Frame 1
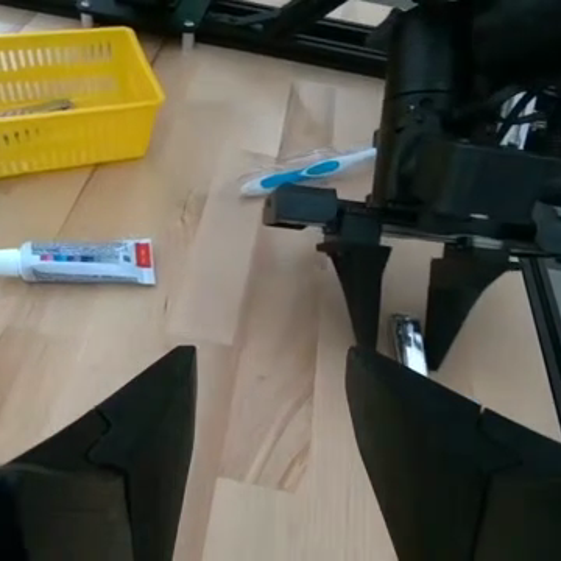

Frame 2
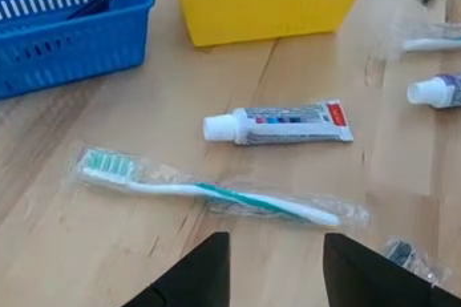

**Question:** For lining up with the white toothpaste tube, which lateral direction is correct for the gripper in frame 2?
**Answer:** right

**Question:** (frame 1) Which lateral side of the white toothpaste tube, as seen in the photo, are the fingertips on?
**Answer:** right

